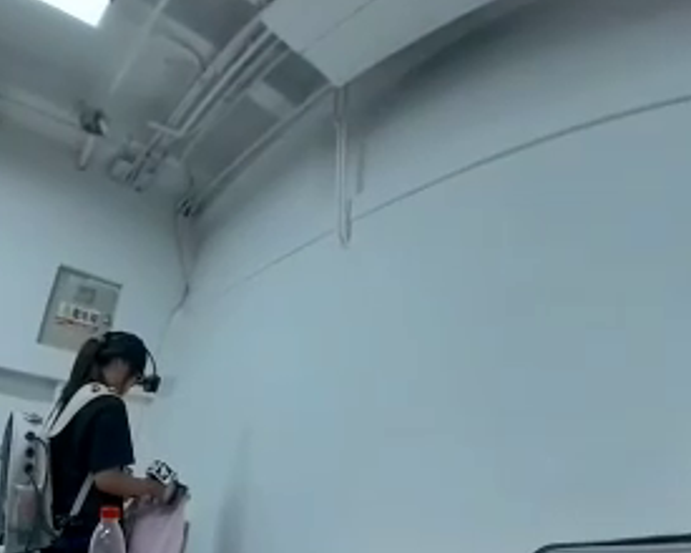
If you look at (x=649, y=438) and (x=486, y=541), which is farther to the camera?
(x=486, y=541)

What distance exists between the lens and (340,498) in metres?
1.13

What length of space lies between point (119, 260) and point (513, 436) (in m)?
2.86

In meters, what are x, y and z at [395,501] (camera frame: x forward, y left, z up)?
(0.986, -0.145, -0.659)

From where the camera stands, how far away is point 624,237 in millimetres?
891

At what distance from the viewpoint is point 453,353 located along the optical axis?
1091 millimetres

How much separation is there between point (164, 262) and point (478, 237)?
251.9 cm

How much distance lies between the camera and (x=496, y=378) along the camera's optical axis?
3.154ft

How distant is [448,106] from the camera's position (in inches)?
64.44

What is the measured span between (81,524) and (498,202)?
1685 mm

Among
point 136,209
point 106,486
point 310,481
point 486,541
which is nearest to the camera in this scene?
point 486,541

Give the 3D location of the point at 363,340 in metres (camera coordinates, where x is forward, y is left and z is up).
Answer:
(1.376, -0.062, -0.228)

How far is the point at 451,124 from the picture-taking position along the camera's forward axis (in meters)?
1.57

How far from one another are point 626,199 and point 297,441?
1380 mm

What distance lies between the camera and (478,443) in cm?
90.4

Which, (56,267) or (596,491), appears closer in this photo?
(596,491)

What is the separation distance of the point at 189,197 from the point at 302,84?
126.6cm

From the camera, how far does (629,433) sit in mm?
669

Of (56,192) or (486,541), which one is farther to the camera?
(56,192)

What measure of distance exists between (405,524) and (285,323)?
3.531 feet

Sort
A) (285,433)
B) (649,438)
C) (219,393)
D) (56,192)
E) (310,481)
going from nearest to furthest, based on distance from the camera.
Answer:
1. (649,438)
2. (310,481)
3. (285,433)
4. (219,393)
5. (56,192)

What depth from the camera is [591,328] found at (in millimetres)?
847

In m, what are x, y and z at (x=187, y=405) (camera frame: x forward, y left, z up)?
(2.220, 1.008, -0.758)
